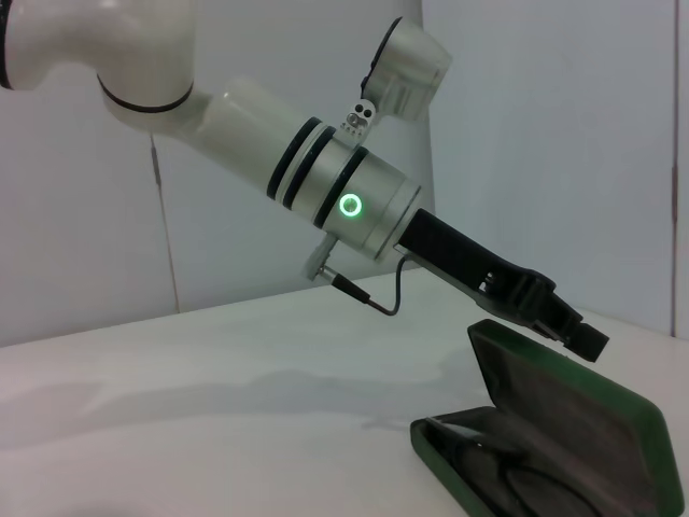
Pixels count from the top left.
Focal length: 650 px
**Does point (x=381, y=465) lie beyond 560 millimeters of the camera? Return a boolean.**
False

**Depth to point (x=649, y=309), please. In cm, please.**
58.4

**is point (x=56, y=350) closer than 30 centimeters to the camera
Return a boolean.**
False

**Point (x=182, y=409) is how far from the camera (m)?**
0.512

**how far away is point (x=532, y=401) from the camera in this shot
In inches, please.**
14.6

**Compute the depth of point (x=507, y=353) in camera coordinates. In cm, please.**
37.5

